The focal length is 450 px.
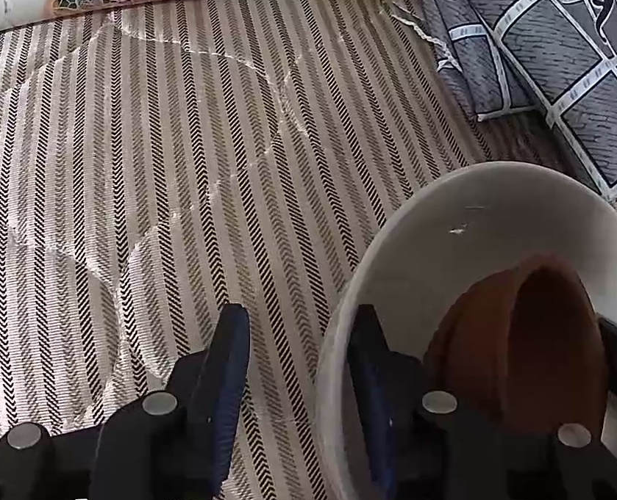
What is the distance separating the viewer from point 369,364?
0.092m

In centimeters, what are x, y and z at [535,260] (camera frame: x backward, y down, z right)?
(-11.2, 0.4, 6.2)

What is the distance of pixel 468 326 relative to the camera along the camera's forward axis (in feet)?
0.357

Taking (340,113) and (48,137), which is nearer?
(48,137)

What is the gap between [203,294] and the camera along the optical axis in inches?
5.81

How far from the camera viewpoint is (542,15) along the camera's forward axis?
0.153 m

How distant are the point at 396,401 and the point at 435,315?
0.074 meters

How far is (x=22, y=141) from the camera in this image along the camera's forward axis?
0.153 metres

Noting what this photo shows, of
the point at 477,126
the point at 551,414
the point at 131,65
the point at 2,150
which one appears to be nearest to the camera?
the point at 551,414

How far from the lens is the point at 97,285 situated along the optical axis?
0.142 m

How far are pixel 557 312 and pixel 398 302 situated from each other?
53 millimetres

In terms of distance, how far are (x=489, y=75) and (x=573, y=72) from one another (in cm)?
4.3

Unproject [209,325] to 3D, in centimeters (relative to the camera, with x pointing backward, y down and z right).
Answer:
(-14.5, 2.5, -3.2)

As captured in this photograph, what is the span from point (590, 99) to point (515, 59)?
3.9 cm

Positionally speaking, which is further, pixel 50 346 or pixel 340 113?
pixel 340 113

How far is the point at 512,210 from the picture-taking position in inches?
5.18

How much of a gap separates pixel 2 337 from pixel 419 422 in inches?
5.26

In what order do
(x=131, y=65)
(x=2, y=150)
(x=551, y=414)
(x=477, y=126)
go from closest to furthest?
1. (x=551, y=414)
2. (x=2, y=150)
3. (x=131, y=65)
4. (x=477, y=126)

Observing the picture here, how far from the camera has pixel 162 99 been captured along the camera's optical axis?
0.172 m

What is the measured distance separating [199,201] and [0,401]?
103 mm

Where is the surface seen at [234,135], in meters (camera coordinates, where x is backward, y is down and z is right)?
(-0.172, -0.045, -0.029)

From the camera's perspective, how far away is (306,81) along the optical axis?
0.189m
